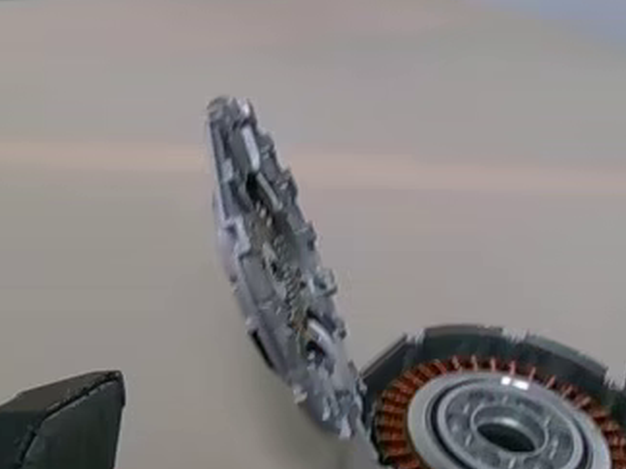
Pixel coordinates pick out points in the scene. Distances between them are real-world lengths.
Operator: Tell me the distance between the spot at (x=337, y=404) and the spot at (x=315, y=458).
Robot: 0.041 meters
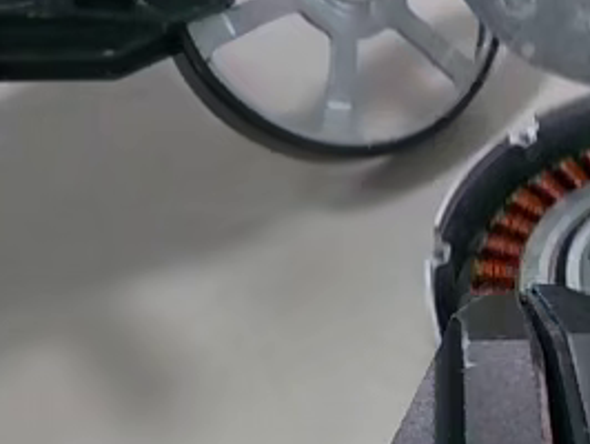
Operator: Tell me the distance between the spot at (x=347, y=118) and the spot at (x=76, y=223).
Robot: 0.072 meters
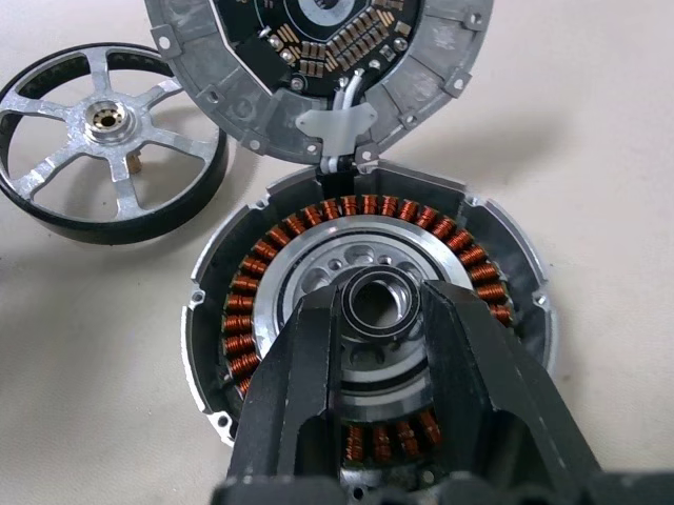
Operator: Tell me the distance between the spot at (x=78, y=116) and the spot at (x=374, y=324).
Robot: 0.135 meters
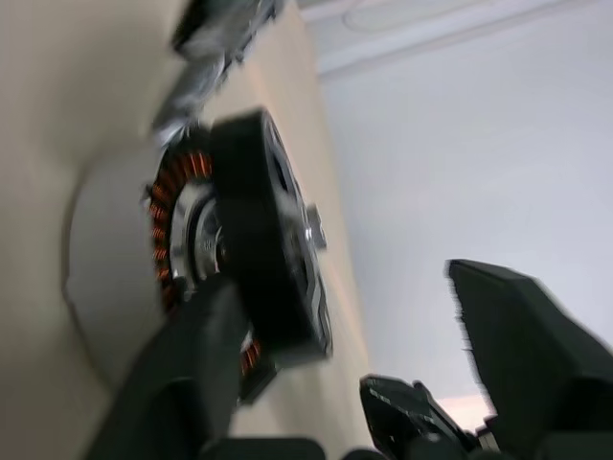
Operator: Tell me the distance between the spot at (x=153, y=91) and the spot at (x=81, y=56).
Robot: 0.032 meters
